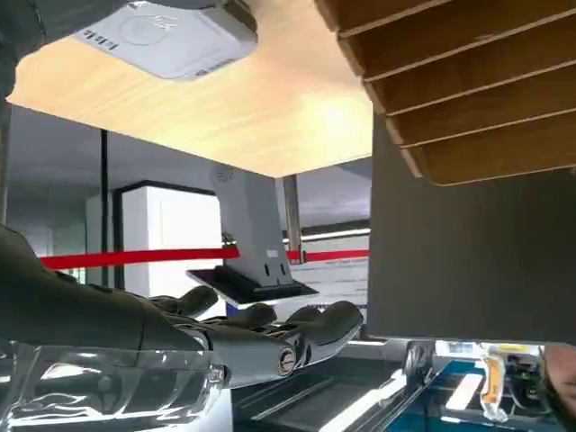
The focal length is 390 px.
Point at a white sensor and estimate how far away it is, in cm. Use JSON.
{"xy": [166, 37], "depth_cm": 25.3}
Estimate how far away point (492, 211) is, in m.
0.296
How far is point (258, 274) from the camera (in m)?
1.447
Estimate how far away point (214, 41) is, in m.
0.262
